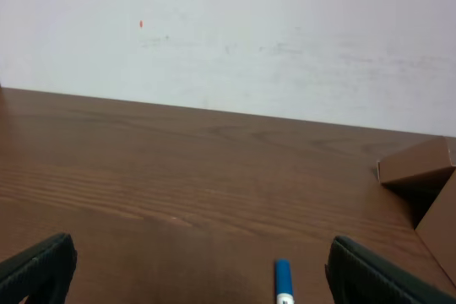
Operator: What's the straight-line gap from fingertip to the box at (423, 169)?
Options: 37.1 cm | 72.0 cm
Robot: 37.1 cm
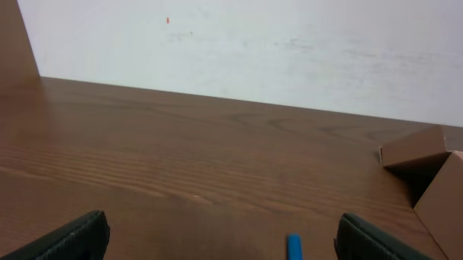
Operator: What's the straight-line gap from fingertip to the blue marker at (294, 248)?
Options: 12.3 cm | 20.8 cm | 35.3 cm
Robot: 20.8 cm
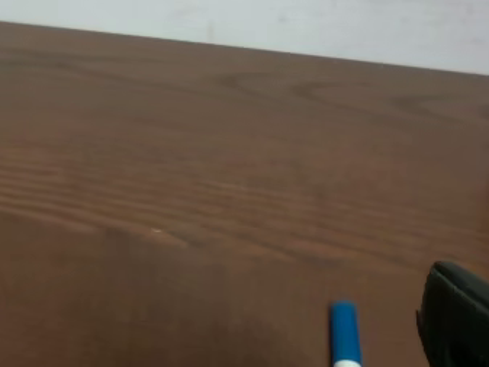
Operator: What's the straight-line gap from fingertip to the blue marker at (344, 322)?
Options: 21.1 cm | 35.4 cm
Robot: 21.1 cm
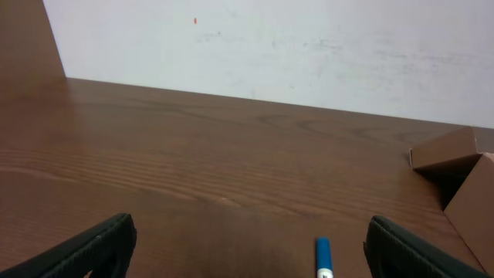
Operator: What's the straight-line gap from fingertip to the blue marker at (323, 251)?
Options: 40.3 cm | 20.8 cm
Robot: 20.8 cm
